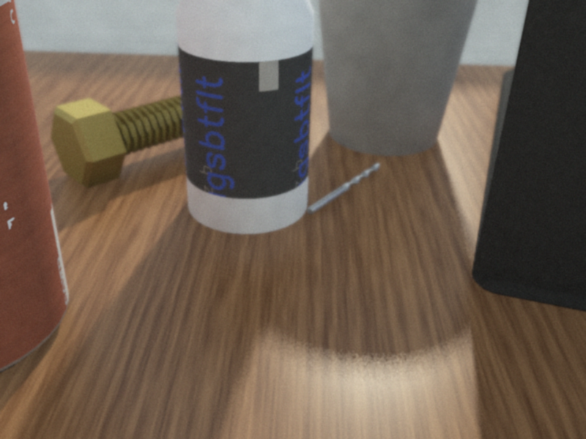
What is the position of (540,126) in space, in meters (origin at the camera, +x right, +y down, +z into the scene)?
(0.060, -0.023, 0.161)

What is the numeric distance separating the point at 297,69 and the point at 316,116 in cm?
12.8

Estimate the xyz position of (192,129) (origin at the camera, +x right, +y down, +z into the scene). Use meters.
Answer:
(-0.036, -0.032, 0.236)

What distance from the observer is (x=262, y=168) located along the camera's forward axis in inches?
9.28

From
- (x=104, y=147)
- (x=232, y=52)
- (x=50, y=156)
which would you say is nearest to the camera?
(x=232, y=52)

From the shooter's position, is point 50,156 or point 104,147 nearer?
point 104,147

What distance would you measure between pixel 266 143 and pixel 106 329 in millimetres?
83

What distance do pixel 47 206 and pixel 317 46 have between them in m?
0.505

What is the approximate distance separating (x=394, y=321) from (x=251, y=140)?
3.10 inches

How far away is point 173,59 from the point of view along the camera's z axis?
434 mm

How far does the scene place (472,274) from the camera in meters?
0.215

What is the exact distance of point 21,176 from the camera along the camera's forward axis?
0.545 feet

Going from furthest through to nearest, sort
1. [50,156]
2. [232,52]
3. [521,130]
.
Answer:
[50,156], [232,52], [521,130]

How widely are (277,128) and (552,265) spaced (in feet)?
0.329

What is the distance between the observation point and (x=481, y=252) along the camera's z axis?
0.672 ft

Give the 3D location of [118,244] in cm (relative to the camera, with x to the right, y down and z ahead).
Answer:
(-6.4, 0.9, 24.0)

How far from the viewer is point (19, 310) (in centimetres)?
17.6

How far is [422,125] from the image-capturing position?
1.003 feet

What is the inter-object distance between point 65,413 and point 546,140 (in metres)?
0.141

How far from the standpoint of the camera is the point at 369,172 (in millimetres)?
291

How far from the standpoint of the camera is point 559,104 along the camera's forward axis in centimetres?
15.4

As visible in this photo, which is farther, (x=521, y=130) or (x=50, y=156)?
(x=50, y=156)

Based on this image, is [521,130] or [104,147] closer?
[521,130]
